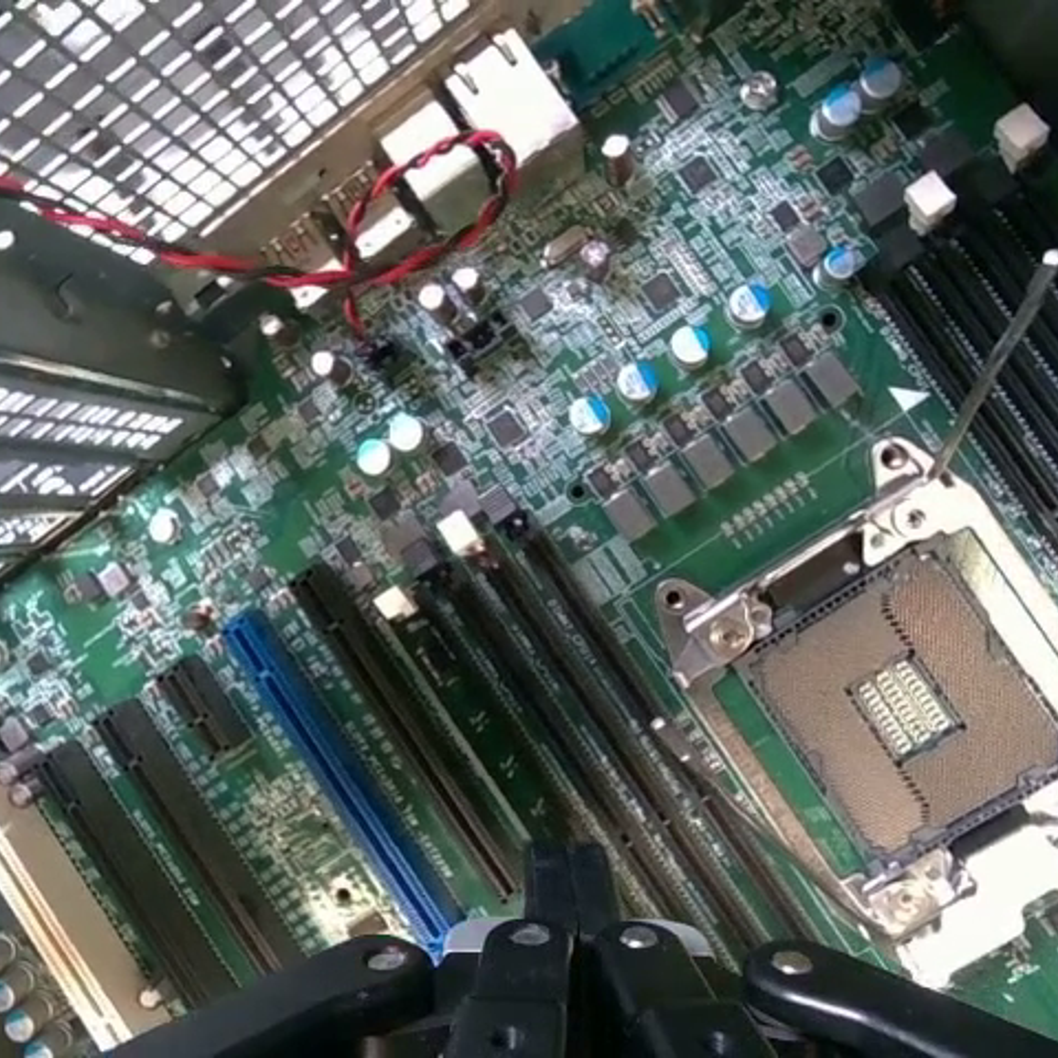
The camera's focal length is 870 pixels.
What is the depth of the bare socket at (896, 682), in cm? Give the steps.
Real span ≈ 8.8 cm
Opposite edges: (805, 542), (1038, 900)
Span in pixels = √((1038 − 805)² + (900 − 542)²) = 427 px
Depth = focal length × real span ÷ span in pixels = 870 × 8.8 ÷ 427 = 17.9 cm
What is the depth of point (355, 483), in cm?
20.7
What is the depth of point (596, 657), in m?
0.196
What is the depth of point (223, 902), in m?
0.206
